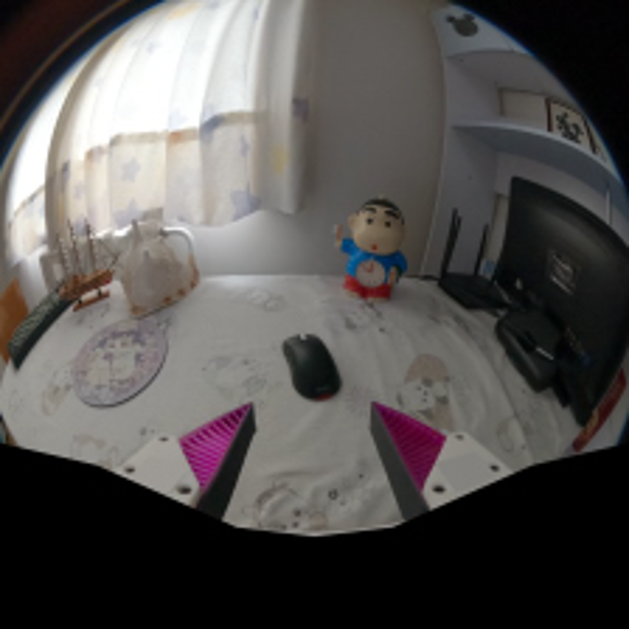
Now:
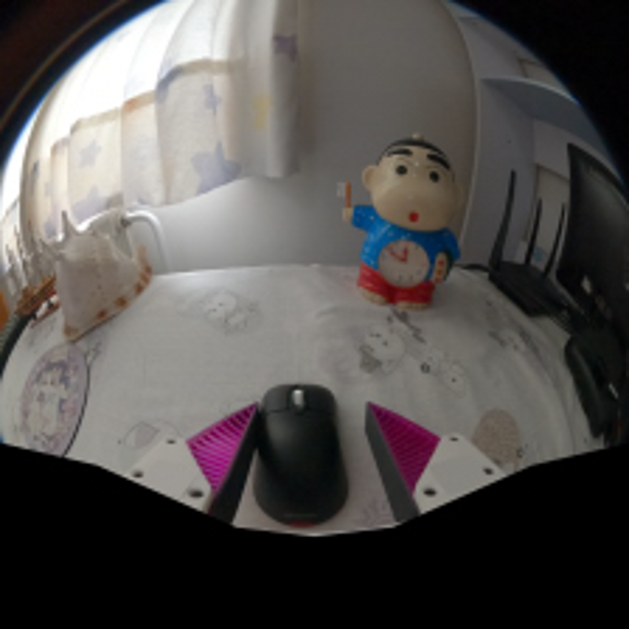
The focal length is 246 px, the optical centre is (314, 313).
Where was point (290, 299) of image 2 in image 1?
[302, 294]
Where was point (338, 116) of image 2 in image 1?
[334, 166]
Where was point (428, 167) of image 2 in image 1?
[384, 219]
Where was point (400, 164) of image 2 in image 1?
[369, 217]
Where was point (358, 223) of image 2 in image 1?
[344, 249]
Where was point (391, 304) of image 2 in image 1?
[364, 298]
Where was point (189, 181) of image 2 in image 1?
[228, 210]
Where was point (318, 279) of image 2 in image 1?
[319, 284]
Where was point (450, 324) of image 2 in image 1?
[401, 310]
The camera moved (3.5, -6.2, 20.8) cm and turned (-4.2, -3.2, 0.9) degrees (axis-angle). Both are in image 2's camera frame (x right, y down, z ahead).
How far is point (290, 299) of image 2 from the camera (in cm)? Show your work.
In image 1: (302, 294)
Lens distortion: small
With the camera's turn undone = (302, 294) rotated by (4.2, 3.2, -0.9) degrees = (315, 276)
Parallax in x = 315 − 290 = 25 px
Pixels from centre = 315 − 314 = 1 px
Depth = (focal length × move right − pixels from centre × move ahead) / parallax = (246 × 3.5 − 1 × 20.8) / 25 = (861 − 20.8) / 25 = 840.2 / 25 = 33.6 cm
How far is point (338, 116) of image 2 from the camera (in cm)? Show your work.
In image 1: (334, 166)
Lens distortion: too large to triangulate
Estimated depth ≈ 41.9 cm
